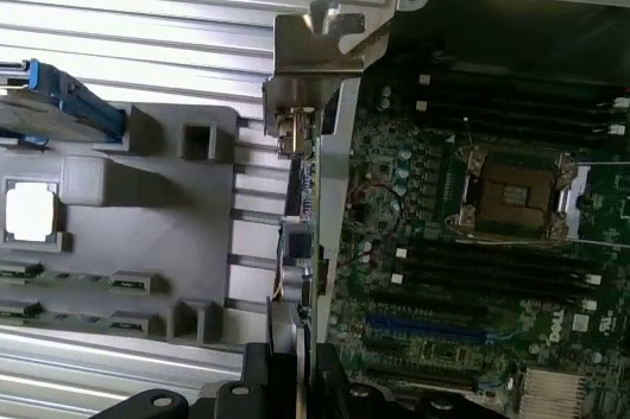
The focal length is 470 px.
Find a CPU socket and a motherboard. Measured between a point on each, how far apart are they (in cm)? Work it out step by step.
CPU socket: pixel (514, 194), depth ≈ 36.9 cm
Motherboard: pixel (485, 289), depth ≈ 37.5 cm
Gap across the image ≈ 7.9 cm
Depth gap = 37.5 - 36.9 = 0.6 cm
Distance = √(gap across the image² + depth gap²) = √(7.9² + 0.6²) = 7.9 cm
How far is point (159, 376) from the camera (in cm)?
42.3
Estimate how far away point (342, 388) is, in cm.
11.5
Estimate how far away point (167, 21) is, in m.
0.409
